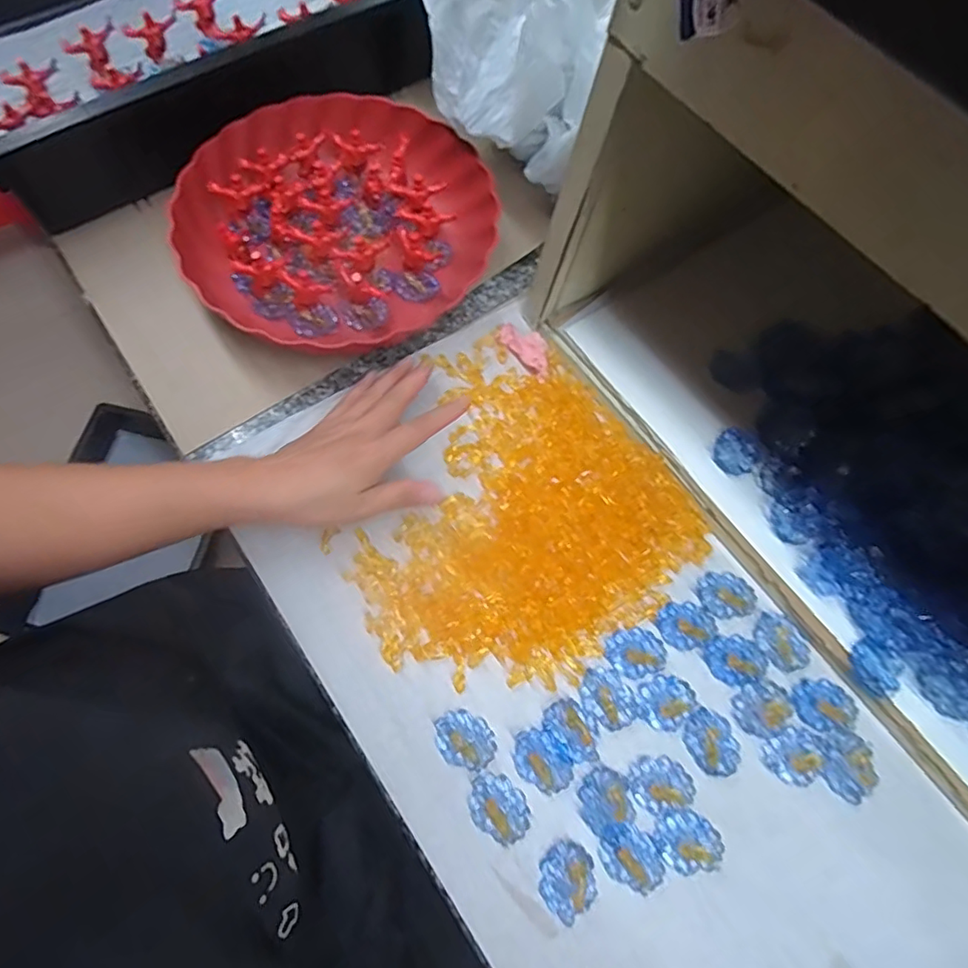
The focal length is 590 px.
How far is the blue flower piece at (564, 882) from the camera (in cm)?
33.2
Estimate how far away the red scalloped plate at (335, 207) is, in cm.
47.0
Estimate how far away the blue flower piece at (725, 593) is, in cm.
39.4
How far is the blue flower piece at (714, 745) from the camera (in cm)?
35.9
